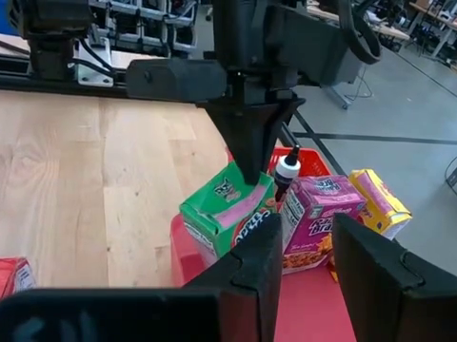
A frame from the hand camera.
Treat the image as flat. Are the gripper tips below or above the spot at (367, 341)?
The gripper tips appear above the spot at (367, 341) in the image.
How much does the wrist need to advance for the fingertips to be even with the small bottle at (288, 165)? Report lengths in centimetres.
Roughly 25 centimetres.
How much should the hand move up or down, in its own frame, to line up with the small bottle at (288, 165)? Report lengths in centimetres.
It's 7 centimetres down in the gripper's frame.
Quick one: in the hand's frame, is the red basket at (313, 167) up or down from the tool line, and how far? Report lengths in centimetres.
The up/down offset of the red basket at (313, 167) from the tool axis, in the gripper frame, is 11 centimetres down.
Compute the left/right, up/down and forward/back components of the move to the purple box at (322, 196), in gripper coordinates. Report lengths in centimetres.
The gripper should go 4 centimetres right, 7 centimetres down and 18 centimetres forward.
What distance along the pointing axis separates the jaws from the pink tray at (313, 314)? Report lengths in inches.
It's 7 inches.
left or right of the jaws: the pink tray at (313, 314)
Right, I think.
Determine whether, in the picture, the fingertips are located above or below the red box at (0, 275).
In the picture, the fingertips are above the red box at (0, 275).
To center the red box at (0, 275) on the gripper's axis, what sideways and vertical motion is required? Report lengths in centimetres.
To center the red box at (0, 275) on the tool axis, the gripper moves 16 centimetres left and 6 centimetres down.
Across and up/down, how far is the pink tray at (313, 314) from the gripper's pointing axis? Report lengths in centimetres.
The in-plane displacement from the gripper axis to the pink tray at (313, 314) amounts to 3 centimetres right and 21 centimetres down.
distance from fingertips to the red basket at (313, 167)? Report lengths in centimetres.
Roughly 38 centimetres.
